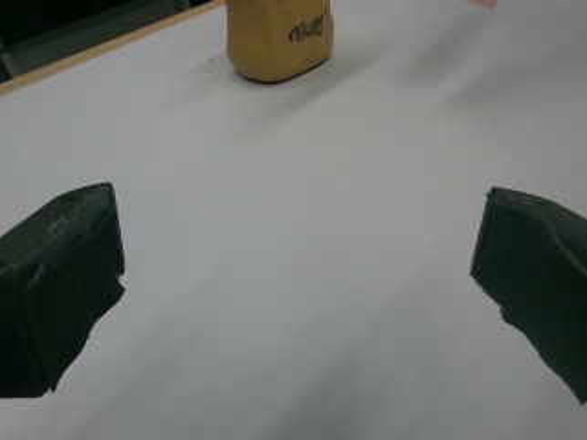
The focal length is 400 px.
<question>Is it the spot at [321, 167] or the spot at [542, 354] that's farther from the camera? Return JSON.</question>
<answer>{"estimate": "spot at [321, 167]"}</answer>
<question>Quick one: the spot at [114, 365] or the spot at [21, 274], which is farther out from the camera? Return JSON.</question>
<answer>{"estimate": "spot at [114, 365]"}</answer>
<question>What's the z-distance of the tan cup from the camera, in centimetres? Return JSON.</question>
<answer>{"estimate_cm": 27.7}</answer>
